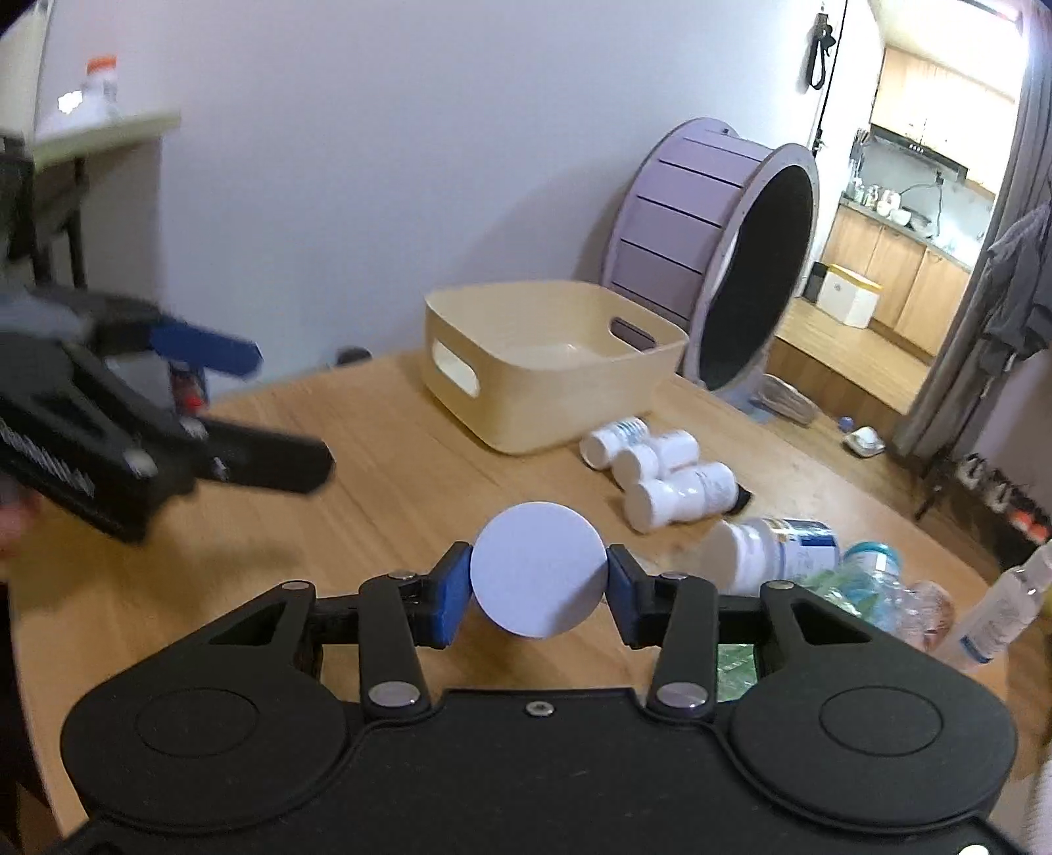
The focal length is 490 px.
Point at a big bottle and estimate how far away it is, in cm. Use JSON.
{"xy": [538, 578], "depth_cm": 13.4}
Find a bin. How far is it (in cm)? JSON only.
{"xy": [519, 421], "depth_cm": 30.9}
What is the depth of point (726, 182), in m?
0.93
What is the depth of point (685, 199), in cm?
97.6
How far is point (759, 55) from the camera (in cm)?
122.2
